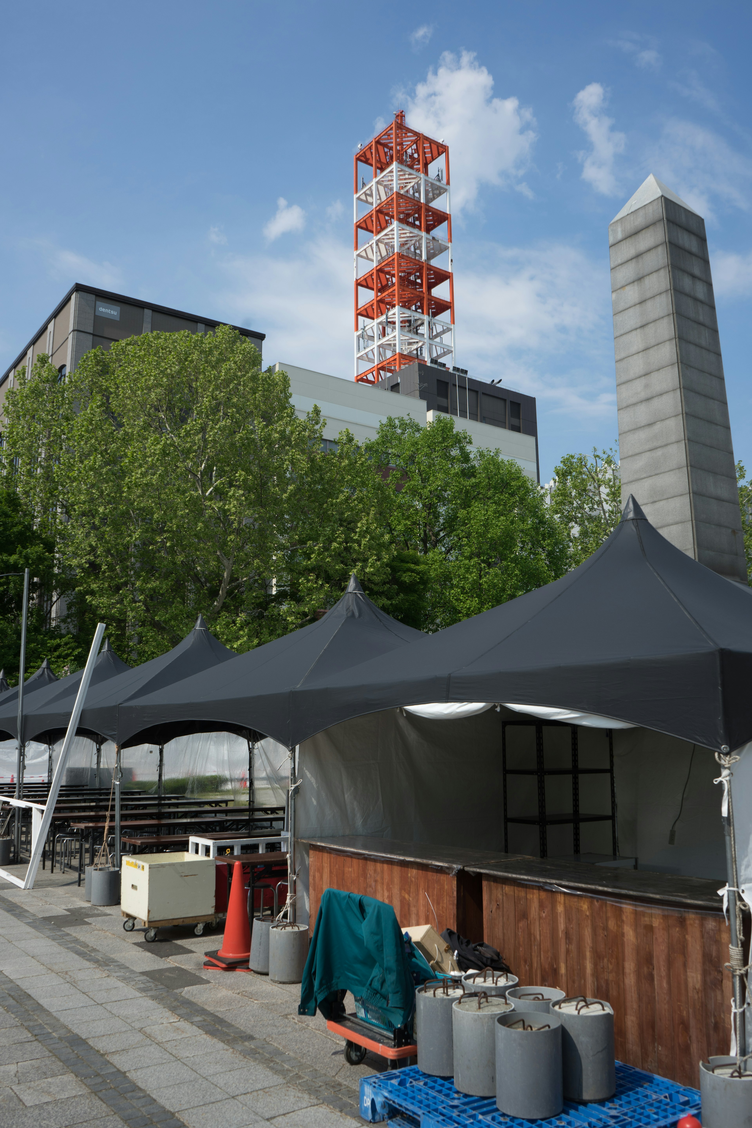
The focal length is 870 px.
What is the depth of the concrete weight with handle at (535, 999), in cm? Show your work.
Opposite edges: (506, 993), (563, 997)
True span ~ 35.2 cm
Apparent span = sqrt((563 - 506)**2 + (997 - 993)**2) = 57 px
Depth = focal length * true span / apparent span = 870 * 35.2 / 57 = 537.3 cm
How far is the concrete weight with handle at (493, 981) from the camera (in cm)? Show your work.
Opposite edges: (462, 977), (518, 984)
True span ~ 36.6 cm
Apparent span = sqrt((518 - 462)**2 + (984 - 977)**2) = 56 px
Depth = focal length * true span / apparent span = 870 * 36.6 / 56 = 568.6 cm
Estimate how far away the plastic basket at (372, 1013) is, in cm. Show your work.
Opposite edges: (354, 1002), (395, 1029)
True span ~ 33.0 cm
Apparent span = sqrt((395 - 354)**2 + (1029 - 1002)**2) = 49 px
Depth = focal length * true span / apparent span = 870 * 33.0 / 49 = 585.9 cm
